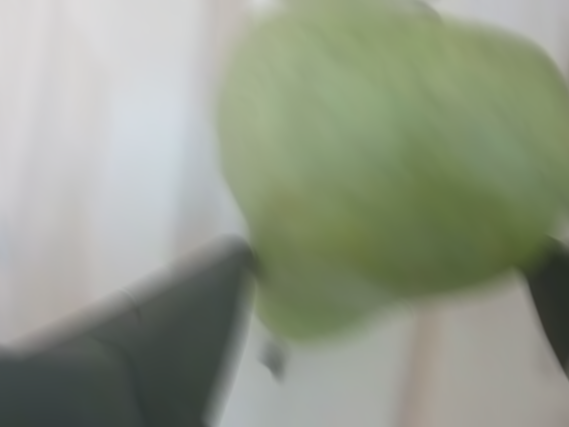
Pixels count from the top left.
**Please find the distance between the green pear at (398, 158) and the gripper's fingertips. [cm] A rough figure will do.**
Roughly 4 cm

